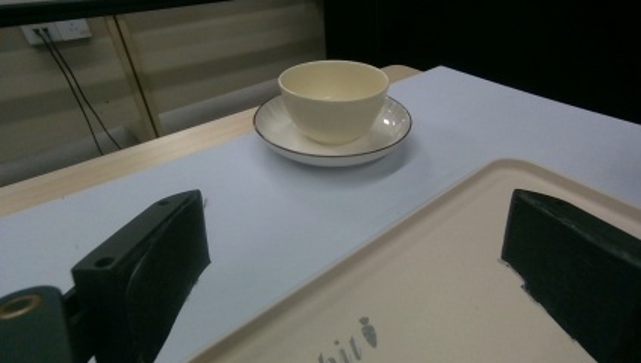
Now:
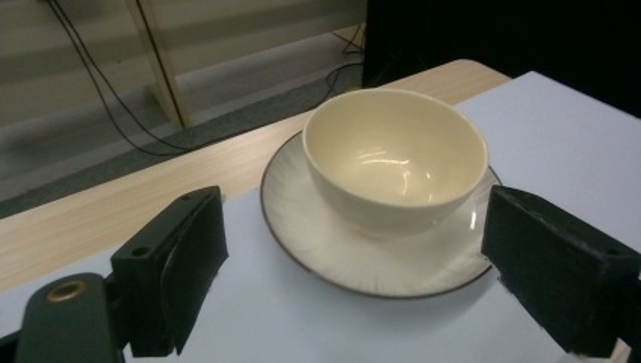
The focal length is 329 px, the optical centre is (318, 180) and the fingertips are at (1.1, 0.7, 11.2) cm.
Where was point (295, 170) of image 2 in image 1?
[274, 118]
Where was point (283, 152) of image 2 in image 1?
[266, 106]
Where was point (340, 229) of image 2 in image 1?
[309, 145]
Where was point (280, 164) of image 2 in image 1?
[264, 112]
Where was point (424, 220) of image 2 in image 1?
[362, 117]
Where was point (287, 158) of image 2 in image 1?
[269, 110]
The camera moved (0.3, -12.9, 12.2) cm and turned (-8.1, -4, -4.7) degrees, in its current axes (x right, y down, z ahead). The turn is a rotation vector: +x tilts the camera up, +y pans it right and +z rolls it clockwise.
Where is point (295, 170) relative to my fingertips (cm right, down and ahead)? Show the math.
Same point in image 1: (274, 118)
Lens distortion: small
Without the rotation = (274, 118) rotated by (8.1, 4, 4.7) degrees = (303, 66)
Disparity in y = 66 − 170 = -104 px
Pixels from centre = 66 − 180 = -114 px
Depth = (focal length × move down − pixels from centre × move ahead) ÷ disparity = (329 × (-12.9) − (-114) × 12.2) ÷ (-104) = (-4244.1 − (-1390.8)) ÷ (-104) = -2853.3 ÷ (-104) = 27.4 cm
Right of the camera = (x − centre x) × depth ÷ focal length = (295 − 318) × 27.4 ÷ 329 = -1.9 cm
Down from the camera = (y − centre y) × depth ÷ focal length = (170 − 180) × 27.4 ÷ 329 = -0.8 cm
From the fingertips = (right, down, depth) − fingertips = (-1.9, -0.8, 27.4) − (1.1, 0.7, 11.2) = (-3.0, -1.5, 16.2) cm
Between the fingers? no
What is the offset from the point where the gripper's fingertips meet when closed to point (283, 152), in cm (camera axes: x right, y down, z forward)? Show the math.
Same point in image 1: (266, 106)
Lens distortion: small
Without the rotation = (266, 106) rotated by (8.1, 4, 4.7) degrees = (296, 53)
Disparity in y = 53 − 152 = -99 px
Pixels from centre = 53 − 180 = -127 px
Depth = (focal length × move down − pixels from centre × move ahead) ÷ disparity = (329 × (-12.9) − (-127) × 12.2) ÷ (-99) = (-4244.1 − (-1549.4)) ÷ (-99) = -2694.7 ÷ (-99) = 27.2 cm
Right of the camera = (x − centre x) × depth ÷ focal length = (283 − 318) × 27.2 ÷ 329 = -2.9 cm
Down from the camera = (y − centre y) × depth ÷ focal length = (152 − 180) × 27.2 ÷ 329 = -2.3 cm
From the fingertips = (right, down, depth) − fingertips = (-2.9, -2.3, 27.2) − (1.1, 0.7, 11.2) = (-4.0, -3.0, 16.0) cm
Between the fingers? no
